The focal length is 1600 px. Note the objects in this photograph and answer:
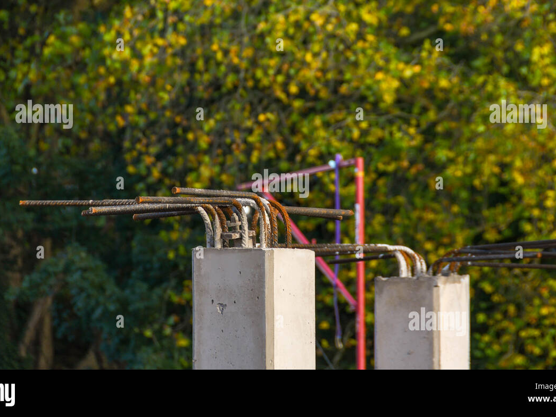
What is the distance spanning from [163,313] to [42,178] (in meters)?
2.28

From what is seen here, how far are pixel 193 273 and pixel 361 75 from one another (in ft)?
34.9

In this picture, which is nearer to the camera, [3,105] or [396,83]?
[396,83]

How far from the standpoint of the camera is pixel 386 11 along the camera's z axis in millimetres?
18811

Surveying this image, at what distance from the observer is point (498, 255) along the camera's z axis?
962 centimetres

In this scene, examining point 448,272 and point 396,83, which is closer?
point 448,272

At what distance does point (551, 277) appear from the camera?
17.2 m

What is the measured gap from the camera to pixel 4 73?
66.4 ft

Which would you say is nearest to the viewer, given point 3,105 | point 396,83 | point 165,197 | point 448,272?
point 165,197

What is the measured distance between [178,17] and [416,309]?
9.07 m

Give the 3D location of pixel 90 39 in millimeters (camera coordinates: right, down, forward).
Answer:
(-2276, -2054, 19394)

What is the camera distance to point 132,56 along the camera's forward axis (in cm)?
1736

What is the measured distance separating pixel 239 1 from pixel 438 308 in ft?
29.7

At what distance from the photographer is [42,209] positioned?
19629mm

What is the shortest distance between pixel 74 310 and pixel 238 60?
4.44 m

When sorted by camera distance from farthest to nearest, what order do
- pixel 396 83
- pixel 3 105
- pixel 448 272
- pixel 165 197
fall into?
pixel 3 105, pixel 396 83, pixel 448 272, pixel 165 197

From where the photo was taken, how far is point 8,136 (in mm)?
18395

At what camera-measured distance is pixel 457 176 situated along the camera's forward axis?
1733 centimetres

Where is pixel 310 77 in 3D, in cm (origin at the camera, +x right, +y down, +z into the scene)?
(35, -140, 1709)

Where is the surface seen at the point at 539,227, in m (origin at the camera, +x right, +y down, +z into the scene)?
(2.84, 0.21, 17.39)

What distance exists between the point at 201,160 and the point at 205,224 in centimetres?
1111

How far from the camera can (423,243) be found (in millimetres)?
17888

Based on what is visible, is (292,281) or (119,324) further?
(119,324)
